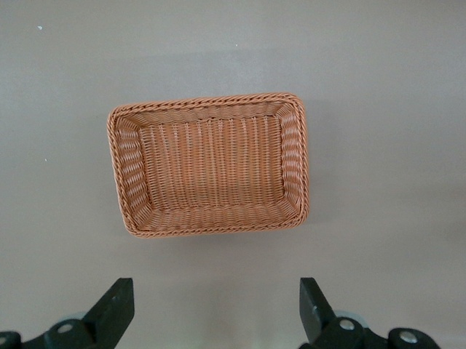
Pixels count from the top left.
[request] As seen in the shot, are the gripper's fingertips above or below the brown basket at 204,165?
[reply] The gripper's fingertips appear below the brown basket at 204,165 in the shot.
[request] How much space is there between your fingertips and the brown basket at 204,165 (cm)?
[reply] The gap is 39.7 centimeters.
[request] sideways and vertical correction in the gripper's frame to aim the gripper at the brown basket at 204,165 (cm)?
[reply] It's 4.9 centimeters left and 5.2 centimeters up.
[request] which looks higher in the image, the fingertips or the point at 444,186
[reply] In the image, the point at 444,186 appears higher than the fingertips.
